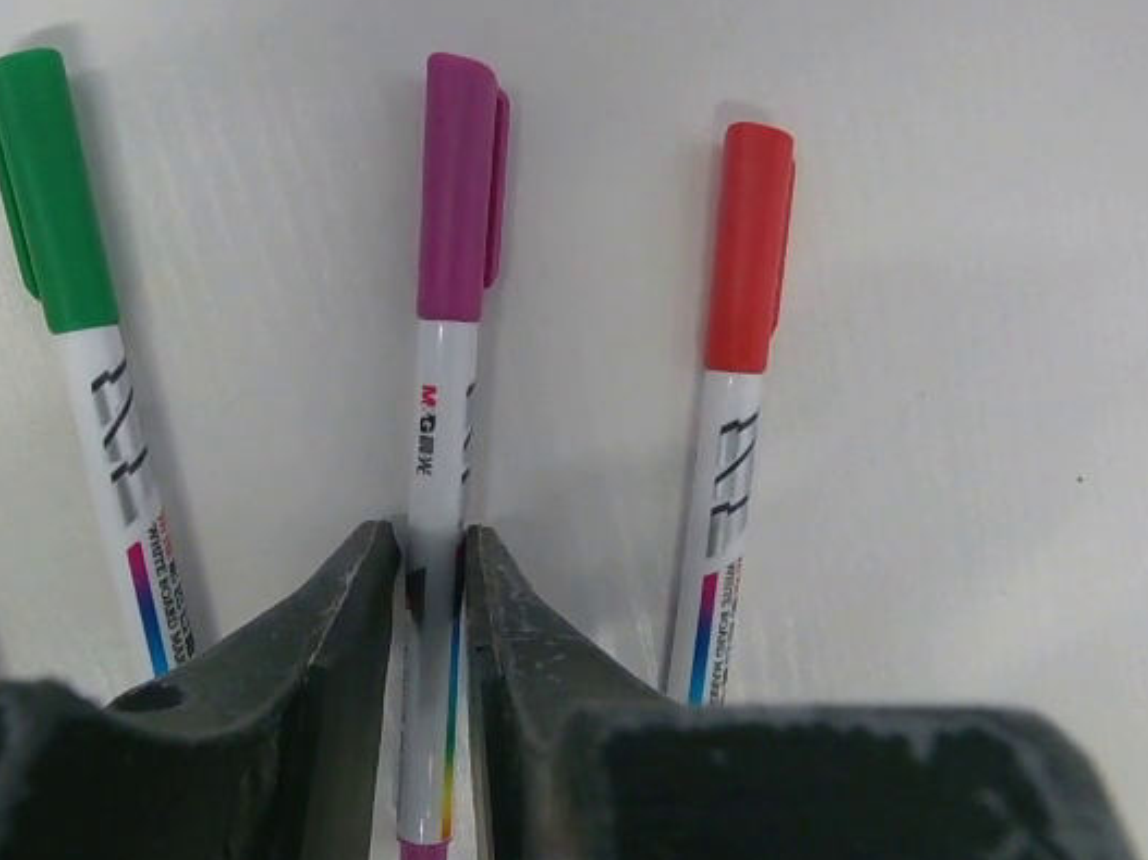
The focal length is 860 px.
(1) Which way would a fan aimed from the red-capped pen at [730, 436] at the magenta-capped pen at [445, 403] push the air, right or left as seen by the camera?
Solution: left
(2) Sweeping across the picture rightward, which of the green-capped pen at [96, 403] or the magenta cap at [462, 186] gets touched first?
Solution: the green-capped pen
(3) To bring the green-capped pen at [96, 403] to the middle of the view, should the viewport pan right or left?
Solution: left
